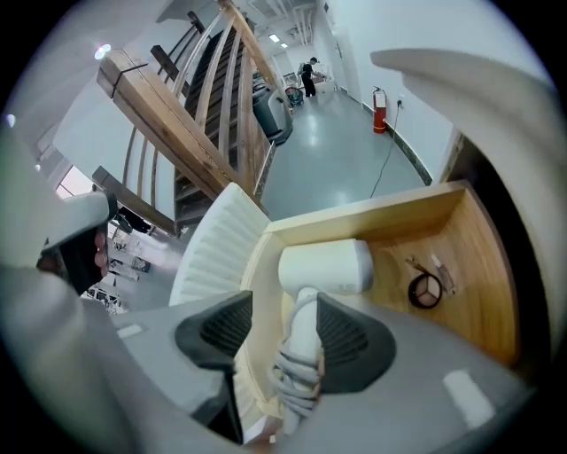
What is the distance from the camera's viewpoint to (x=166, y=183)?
1.45 m

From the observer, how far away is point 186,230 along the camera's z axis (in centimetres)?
152.4

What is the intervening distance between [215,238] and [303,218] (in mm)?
102

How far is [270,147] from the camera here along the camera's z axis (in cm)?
155.0

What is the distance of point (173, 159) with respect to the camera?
494mm

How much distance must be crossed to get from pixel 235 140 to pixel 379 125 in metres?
1.51

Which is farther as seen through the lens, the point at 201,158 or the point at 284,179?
the point at 284,179

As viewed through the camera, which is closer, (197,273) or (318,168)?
(197,273)

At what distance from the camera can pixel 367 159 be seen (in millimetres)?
1022

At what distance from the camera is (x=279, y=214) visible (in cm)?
110.8

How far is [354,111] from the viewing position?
1604 mm

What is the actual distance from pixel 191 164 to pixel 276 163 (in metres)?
1.17

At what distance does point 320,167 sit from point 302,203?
46.0 centimetres

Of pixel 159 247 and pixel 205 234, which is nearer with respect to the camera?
pixel 205 234

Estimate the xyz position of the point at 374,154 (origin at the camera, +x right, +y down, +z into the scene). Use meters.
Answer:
(0.848, -0.687, 1.011)

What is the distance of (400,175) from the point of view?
0.80 m

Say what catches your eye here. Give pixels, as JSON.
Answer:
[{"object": "hair dryer", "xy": [322, 267]}, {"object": "wound cord", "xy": [298, 377]}, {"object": "drawer", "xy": [479, 267]}]

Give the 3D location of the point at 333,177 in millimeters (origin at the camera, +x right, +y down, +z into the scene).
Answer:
(434, -438, 1073)
